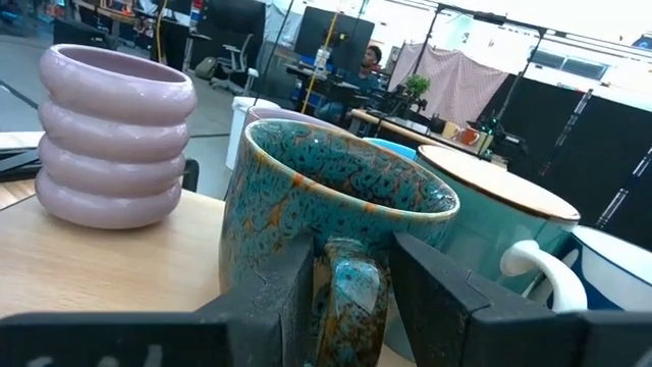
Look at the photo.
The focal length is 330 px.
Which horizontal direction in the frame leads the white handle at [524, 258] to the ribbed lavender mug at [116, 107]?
left
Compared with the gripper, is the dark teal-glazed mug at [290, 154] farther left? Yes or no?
yes
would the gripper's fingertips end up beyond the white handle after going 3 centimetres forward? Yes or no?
no
